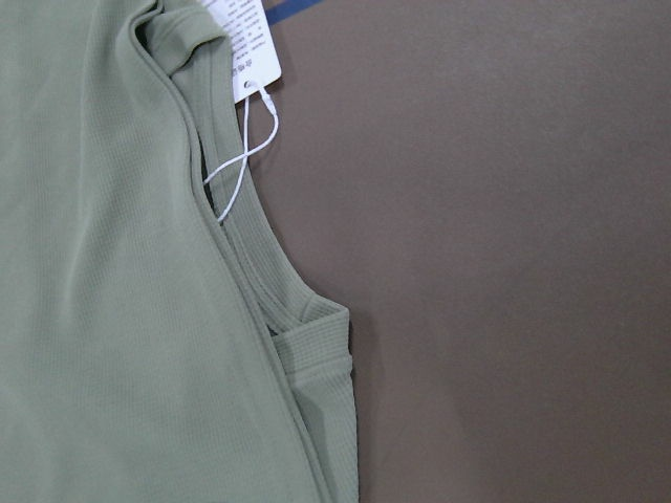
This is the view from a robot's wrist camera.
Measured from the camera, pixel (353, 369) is 0.21m away.
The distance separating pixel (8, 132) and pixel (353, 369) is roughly 0.27m.
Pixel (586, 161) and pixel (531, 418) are 0.10m apart.
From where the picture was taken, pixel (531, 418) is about 0.18m away.
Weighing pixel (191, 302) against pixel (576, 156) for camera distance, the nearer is pixel (576, 156).
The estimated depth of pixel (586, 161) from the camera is 0.19m.
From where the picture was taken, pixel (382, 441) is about 0.20m away.
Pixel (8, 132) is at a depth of 0.31m.
